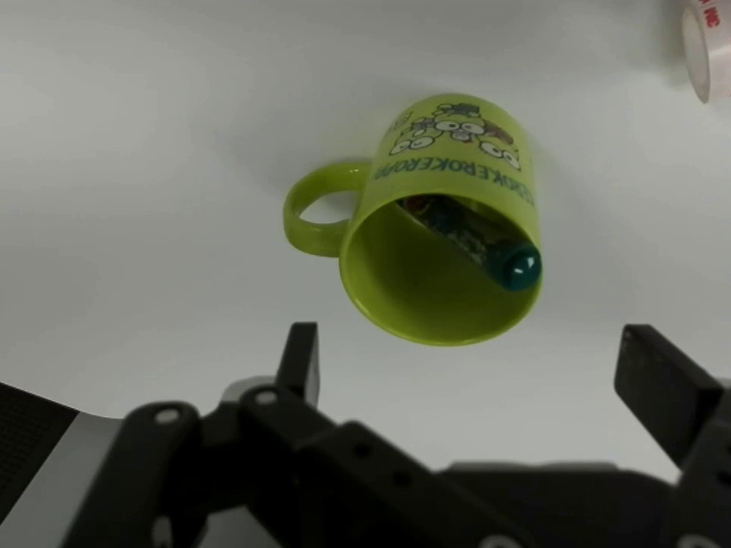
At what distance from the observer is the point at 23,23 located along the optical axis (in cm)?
29.7

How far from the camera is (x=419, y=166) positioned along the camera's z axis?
22.4 cm

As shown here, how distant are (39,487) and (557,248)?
792 mm

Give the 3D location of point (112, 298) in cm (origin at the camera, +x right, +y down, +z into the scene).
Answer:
(-19.4, 1.9, 42.8)

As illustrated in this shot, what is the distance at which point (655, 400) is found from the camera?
0.139 m

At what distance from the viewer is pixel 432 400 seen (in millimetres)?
439

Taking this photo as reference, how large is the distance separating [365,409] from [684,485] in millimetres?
391

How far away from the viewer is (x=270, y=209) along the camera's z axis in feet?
1.136

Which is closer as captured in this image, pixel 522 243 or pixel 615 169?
pixel 522 243

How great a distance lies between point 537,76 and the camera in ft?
0.879

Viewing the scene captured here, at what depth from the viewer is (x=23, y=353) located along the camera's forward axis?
1.642 feet

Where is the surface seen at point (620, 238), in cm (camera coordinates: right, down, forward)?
(14.4, -2.0, 31.6)

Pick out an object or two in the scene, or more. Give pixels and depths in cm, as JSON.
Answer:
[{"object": "dark green marker", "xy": [463, 233], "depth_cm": 23.1}]

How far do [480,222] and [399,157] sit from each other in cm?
4.4

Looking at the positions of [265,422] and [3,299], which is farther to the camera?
[3,299]

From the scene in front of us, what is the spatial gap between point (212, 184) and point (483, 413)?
0.267m

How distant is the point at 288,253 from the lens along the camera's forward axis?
367 mm

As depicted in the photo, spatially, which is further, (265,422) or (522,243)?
(522,243)
